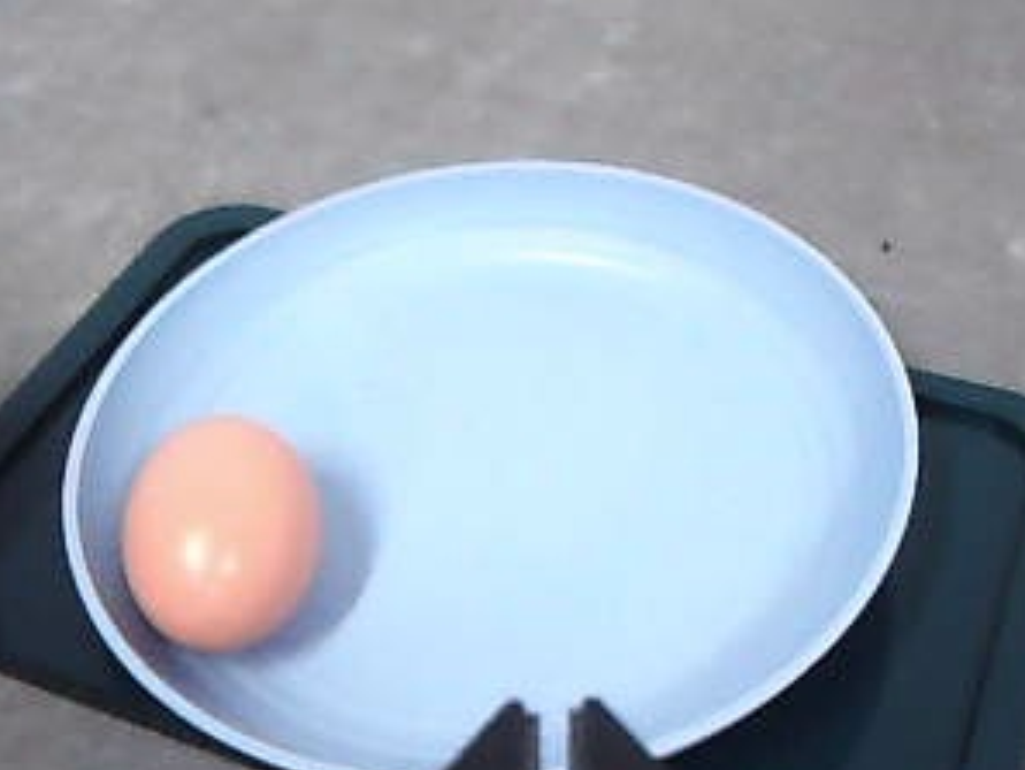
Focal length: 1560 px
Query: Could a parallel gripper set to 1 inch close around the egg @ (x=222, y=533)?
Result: No.
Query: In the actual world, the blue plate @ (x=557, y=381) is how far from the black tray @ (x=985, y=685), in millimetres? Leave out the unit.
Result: 130
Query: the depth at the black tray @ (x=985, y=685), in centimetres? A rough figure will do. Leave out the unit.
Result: 34
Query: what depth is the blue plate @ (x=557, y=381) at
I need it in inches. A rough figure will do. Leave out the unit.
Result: 16
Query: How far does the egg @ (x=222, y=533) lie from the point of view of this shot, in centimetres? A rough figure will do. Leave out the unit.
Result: 33
